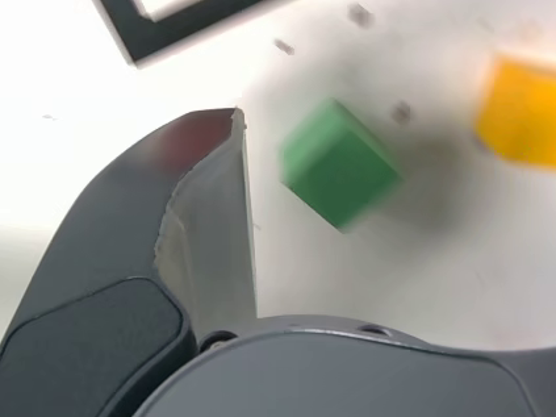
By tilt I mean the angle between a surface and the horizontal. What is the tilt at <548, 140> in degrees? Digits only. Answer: 6
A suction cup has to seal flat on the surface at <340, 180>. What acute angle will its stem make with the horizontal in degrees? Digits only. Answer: 88
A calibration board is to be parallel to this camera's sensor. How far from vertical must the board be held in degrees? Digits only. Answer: 60
